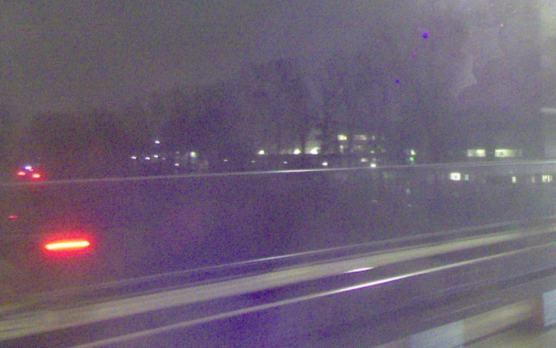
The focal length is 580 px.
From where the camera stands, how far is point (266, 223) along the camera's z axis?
74.9 meters

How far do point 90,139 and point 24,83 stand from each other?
0.48 metres

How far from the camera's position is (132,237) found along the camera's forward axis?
70.6 metres

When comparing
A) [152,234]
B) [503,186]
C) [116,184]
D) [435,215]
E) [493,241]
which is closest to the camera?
[116,184]

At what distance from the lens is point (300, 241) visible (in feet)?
204

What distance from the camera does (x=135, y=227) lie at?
7814 centimetres

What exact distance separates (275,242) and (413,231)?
1754 cm

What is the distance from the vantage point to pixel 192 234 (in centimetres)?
6966

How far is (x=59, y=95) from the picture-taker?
12.4 ft

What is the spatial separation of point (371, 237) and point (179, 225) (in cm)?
2677

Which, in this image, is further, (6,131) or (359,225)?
(359,225)

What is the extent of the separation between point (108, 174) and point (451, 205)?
162 inches

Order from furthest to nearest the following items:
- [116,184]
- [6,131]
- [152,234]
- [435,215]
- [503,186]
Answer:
[152,234], [503,186], [435,215], [116,184], [6,131]

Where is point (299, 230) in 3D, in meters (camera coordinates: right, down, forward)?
(2.75, 6.28, 69.04)

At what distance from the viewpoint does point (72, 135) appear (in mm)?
3828

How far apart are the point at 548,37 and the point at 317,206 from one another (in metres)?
5.31

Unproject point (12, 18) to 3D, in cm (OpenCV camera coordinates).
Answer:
(-150, -86, 355)

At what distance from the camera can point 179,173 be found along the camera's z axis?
17.7 feet

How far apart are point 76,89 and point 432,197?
469 cm

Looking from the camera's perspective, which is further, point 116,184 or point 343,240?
point 343,240

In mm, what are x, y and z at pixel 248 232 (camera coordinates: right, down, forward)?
(-3061, 6466, 69148)

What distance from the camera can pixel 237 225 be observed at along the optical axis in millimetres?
74663

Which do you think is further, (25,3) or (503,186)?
(503,186)
